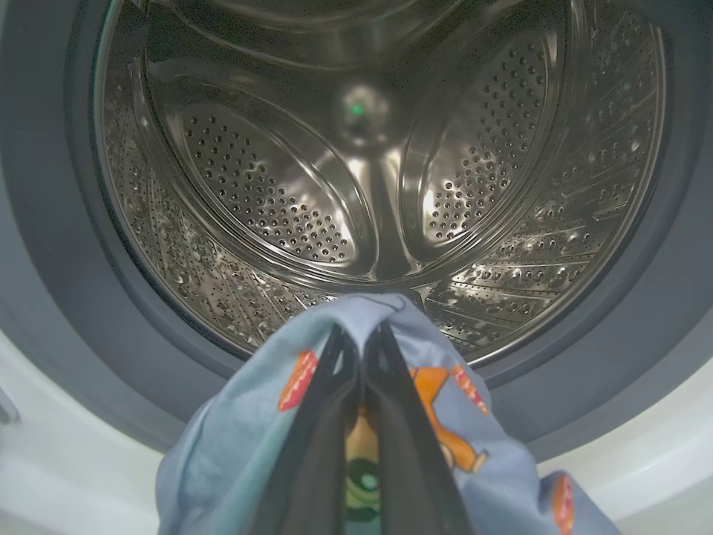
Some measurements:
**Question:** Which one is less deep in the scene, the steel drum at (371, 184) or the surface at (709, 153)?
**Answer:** In this photo, of the steel drum at (371, 184) and the surface at (709, 153), the one closer to the camera is the surface at (709, 153).

